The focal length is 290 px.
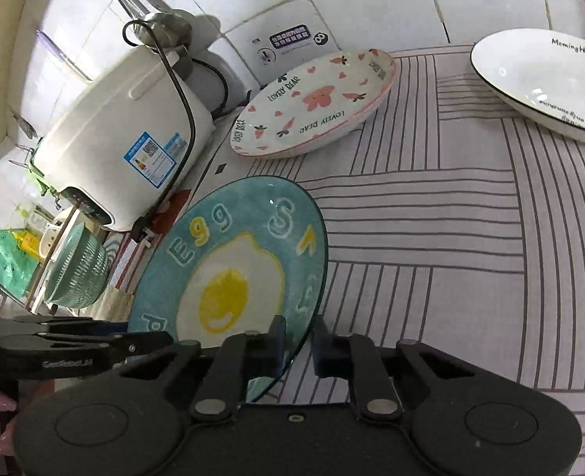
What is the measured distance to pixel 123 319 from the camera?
0.933 ft

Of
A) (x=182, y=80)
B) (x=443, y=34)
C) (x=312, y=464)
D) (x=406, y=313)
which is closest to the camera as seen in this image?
(x=312, y=464)

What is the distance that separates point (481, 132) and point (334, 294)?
0.533 ft

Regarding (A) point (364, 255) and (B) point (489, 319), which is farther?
(A) point (364, 255)

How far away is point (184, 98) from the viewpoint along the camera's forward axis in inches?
12.54

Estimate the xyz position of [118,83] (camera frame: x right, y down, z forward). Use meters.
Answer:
(-0.207, -0.189, 0.266)

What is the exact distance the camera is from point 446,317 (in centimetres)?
12.6

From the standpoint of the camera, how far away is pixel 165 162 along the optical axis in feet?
1.107

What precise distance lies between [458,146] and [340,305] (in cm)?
14.1

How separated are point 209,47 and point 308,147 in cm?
30.5

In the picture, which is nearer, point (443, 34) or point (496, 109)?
point (496, 109)

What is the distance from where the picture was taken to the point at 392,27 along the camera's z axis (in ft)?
0.897

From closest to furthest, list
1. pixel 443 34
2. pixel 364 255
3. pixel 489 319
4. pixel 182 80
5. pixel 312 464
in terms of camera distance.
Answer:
pixel 312 464, pixel 489 319, pixel 364 255, pixel 443 34, pixel 182 80

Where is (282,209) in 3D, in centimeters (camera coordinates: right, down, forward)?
(-0.6, -1.8, 18.5)

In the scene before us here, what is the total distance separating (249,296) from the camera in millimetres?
181

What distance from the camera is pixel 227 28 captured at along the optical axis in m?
0.339

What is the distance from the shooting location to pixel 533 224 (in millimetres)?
121

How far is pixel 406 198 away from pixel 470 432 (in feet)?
0.517

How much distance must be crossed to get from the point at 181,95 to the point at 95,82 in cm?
11.7

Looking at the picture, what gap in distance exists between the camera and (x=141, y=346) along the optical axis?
170 millimetres

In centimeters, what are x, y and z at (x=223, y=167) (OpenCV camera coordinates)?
(-8.2, -8.5, 33.1)

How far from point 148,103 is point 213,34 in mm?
161

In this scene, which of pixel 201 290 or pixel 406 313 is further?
pixel 201 290
